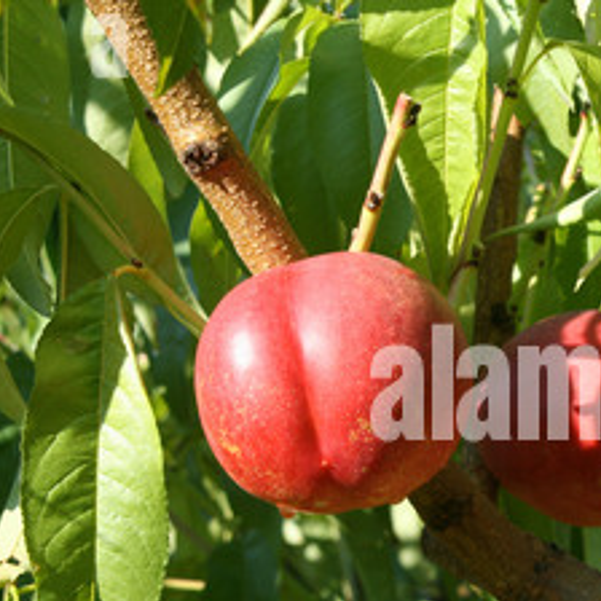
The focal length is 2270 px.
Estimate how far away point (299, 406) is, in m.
0.610
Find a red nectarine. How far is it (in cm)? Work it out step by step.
Pixel: (323, 382)
Edge pixels: (269, 500), (382, 256)
Size in the image = sqrt((382 - 269)**2 + (500 - 256)**2) = 269 px
Real size ~ 7.2 cm
Depth = focal length * real size / size in the image = 2270 * 7.2 / 269 = 60.8 cm
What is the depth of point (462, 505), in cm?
67.1
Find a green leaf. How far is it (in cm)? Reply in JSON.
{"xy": [92, 492], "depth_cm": 62.8}
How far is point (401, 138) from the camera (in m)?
0.620
